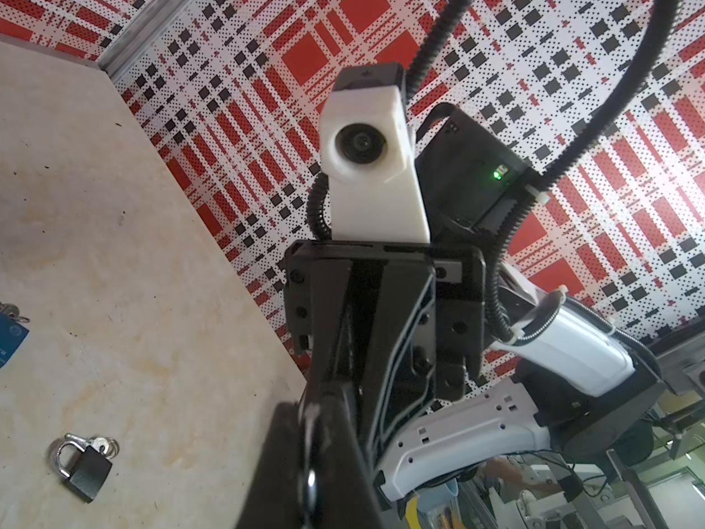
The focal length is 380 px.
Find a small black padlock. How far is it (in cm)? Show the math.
Position in the image: (89, 472)
Endpoints: (57, 446), (107, 475)
Span in the image = √((107 − 57)² + (475 − 446)²) = 58 px
Physical span ≈ 5.0 cm
Depth = focal length × physical span ÷ span in the image = 380 × 5.0 ÷ 58 = 32.8 cm
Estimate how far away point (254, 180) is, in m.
0.782
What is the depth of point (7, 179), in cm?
43.4
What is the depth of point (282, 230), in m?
0.782
